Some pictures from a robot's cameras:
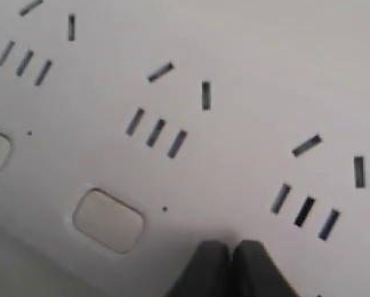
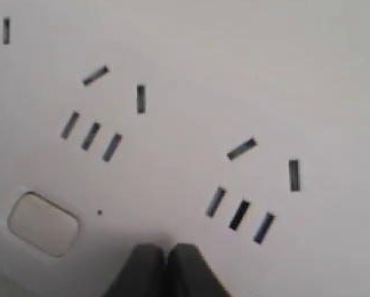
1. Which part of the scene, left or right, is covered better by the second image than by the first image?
right
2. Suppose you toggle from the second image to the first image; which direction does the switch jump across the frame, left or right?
right
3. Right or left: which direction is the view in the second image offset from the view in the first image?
right
